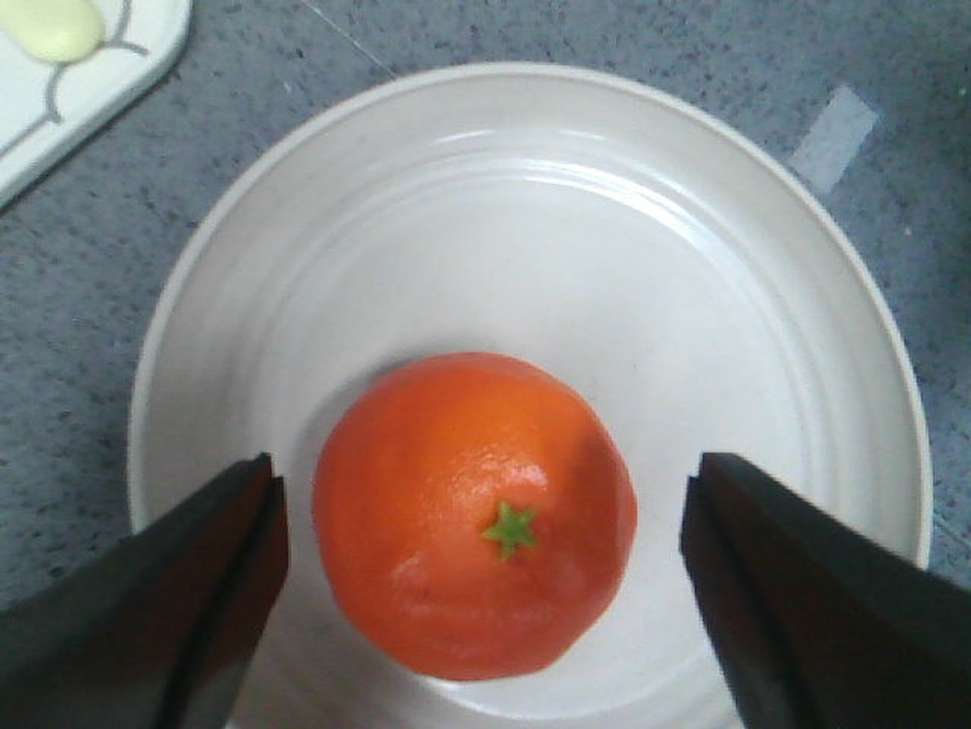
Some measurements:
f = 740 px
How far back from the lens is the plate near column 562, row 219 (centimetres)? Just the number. 21.9
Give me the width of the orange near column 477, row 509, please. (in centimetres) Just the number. 6.6
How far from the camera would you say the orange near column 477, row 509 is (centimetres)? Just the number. 14.0
